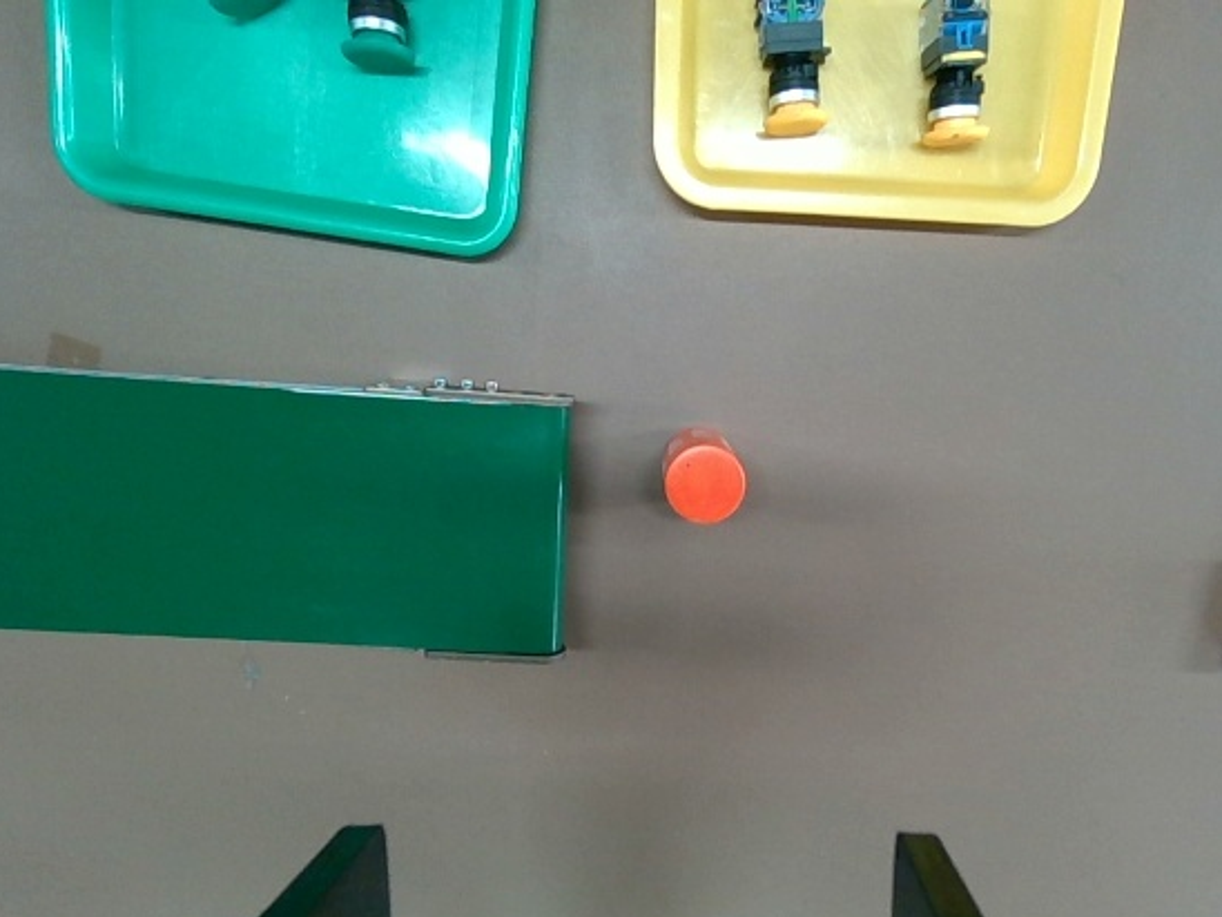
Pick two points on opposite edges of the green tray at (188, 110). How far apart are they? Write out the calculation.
True size: about 25.4 cm
Opposite edges: (54, 128), (522, 128)
Apparent size = 522 - 54 = 468 px
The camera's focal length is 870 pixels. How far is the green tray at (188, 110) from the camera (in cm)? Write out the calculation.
Depth = focal length * true size / apparent size = 870 * 25.4 / 468 = 47.2 cm
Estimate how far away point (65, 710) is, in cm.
58.0
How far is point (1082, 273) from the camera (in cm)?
55.0
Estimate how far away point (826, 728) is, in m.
0.62
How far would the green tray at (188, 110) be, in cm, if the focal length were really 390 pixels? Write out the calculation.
Depth = focal length * true size / apparent size = 390 * 25.4 / 468 = 21.2 cm
